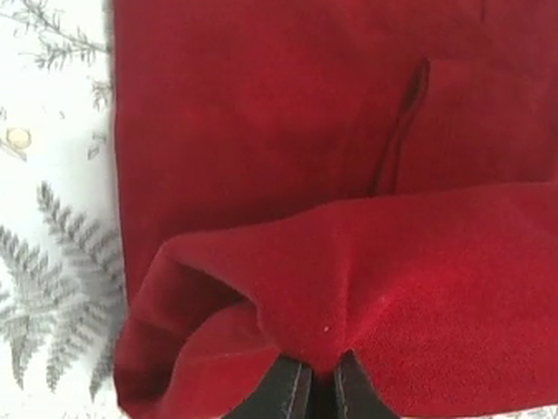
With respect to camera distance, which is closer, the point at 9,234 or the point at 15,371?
the point at 9,234

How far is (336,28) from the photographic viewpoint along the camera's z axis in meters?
0.246

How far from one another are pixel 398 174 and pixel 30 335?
16.2cm

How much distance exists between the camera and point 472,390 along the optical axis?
6.65 inches

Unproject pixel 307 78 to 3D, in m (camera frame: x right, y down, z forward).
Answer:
(0.011, -0.048, 0.250)

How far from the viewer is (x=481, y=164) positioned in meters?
0.301

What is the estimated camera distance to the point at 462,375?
0.548 ft

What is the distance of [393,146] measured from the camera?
27.4cm

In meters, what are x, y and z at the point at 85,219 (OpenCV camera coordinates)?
(-0.071, 0.004, 0.244)

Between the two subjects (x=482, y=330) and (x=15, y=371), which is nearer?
(x=482, y=330)

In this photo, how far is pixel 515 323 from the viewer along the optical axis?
17.7cm

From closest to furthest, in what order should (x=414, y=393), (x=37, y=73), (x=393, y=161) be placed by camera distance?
1. (x=414, y=393)
2. (x=37, y=73)
3. (x=393, y=161)

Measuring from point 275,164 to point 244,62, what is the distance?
0.135 feet

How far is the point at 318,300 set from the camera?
0.461ft

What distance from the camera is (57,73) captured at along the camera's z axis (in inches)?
8.64

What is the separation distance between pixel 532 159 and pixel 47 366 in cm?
24.2

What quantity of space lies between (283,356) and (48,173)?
0.137 meters

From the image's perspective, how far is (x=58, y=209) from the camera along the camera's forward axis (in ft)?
0.783

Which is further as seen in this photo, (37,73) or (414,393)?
(37,73)

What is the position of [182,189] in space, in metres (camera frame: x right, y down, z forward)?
(-0.035, -0.007, 0.247)

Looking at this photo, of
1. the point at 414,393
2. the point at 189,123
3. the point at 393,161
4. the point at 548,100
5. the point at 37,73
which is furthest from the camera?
the point at 548,100

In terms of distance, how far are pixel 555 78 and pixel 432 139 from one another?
7.3 centimetres
